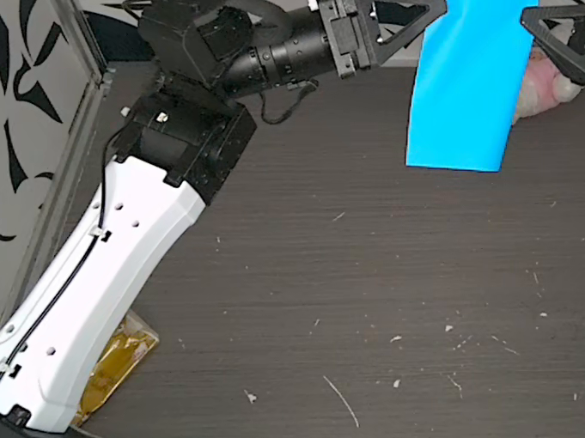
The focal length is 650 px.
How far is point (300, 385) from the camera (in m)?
0.860
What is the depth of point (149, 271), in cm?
47.3
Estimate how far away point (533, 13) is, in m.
0.560
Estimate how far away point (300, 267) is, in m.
0.969
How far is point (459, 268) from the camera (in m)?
0.966
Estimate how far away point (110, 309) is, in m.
0.425
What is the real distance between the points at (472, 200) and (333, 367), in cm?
33.2
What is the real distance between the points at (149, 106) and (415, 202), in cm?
60.3
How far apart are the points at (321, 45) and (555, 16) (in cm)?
20.6
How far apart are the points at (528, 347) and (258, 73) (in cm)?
59.4
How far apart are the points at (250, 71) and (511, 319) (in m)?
0.590
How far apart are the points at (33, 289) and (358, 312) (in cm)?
55.3
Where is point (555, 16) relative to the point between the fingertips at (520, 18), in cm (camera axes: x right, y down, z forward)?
3.0, -0.1, -0.1
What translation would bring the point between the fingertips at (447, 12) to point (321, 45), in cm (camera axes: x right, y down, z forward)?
-10.2, 3.1, -2.9
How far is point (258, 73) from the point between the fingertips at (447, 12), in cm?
16.3
